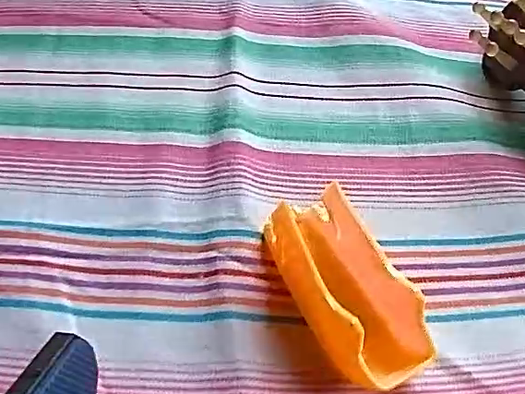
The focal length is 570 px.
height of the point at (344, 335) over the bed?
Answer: Around 0.017 m.
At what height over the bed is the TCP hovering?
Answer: Around 0.047 m.
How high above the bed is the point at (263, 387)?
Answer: Around 0.000 m.
